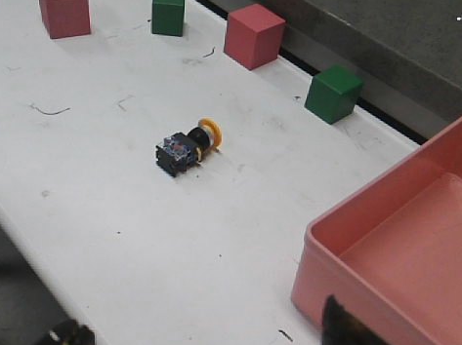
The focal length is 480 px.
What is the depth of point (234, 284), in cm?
47.4
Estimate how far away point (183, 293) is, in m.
0.461
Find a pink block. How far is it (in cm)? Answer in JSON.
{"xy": [255, 30], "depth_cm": 66.6}
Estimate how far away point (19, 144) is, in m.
0.564
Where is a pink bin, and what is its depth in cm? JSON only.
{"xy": [411, 252], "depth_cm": 51.0}
